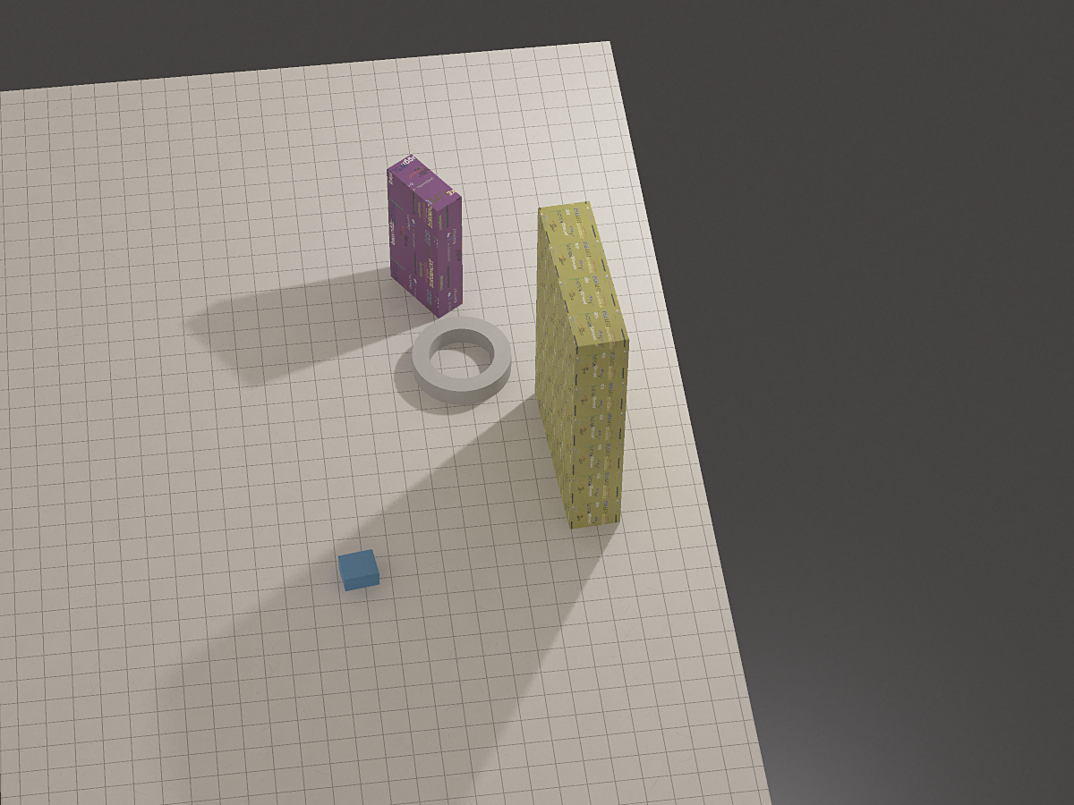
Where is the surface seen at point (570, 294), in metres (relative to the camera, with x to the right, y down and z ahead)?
(0.035, -0.113, 3.244)

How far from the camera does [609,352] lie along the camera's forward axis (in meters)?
3.21

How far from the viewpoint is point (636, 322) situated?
3633 mm

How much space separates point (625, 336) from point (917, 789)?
1.03 metres

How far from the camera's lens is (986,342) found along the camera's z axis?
4461 mm

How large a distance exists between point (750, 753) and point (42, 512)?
2.745ft

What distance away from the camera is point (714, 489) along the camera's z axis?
168.55 inches

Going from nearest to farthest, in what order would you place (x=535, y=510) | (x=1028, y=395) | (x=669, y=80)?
(x=535, y=510) < (x=1028, y=395) < (x=669, y=80)

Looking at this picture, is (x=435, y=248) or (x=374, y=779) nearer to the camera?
(x=374, y=779)

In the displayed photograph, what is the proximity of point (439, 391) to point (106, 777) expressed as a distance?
616 mm

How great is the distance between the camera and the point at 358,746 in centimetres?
324.7

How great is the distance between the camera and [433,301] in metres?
3.62

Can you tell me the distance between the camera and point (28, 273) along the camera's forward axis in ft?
12.05

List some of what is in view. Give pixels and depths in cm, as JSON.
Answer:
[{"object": "block", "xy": [358, 570], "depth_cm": 336.8}, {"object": "box", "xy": [580, 364], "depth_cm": 322.0}]

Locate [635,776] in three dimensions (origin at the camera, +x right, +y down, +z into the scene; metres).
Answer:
(0.102, 0.391, 3.226)

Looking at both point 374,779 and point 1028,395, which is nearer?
point 374,779

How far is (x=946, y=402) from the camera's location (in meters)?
4.39

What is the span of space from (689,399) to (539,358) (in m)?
0.93
